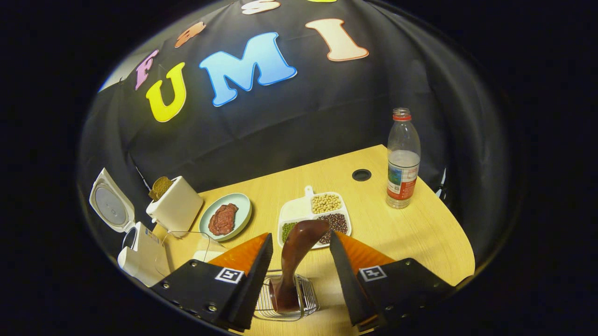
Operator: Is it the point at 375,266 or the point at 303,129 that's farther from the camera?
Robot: the point at 303,129
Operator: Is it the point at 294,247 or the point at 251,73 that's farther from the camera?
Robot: the point at 251,73
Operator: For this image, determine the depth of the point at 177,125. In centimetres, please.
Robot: 48.6 cm
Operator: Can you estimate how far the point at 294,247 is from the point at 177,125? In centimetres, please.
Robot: 74.3 cm
